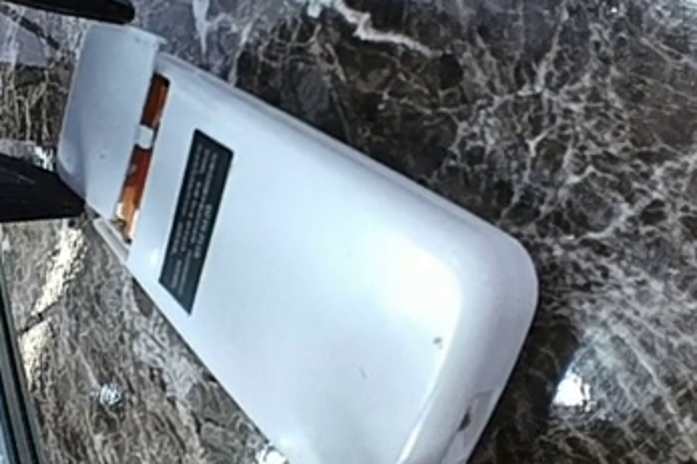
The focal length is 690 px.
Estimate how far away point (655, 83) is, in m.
0.083
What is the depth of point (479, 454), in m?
0.101
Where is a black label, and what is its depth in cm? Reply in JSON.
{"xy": [211, 159], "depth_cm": 14.2}
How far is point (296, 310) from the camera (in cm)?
11.4
